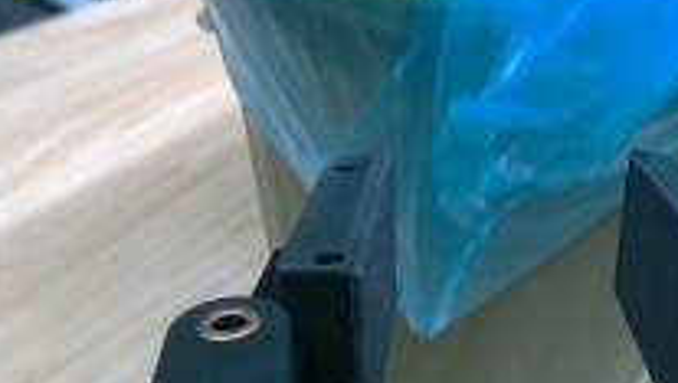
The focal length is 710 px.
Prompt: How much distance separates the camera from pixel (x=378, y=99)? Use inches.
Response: 5.7 in.

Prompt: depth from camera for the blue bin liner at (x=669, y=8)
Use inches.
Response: 4.8 in.

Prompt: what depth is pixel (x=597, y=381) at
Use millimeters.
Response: 216 mm.

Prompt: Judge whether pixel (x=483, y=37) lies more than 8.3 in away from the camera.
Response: No.

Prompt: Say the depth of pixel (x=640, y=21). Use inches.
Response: 4.8 in.

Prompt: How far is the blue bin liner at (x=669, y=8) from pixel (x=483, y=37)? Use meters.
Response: 0.035 m.

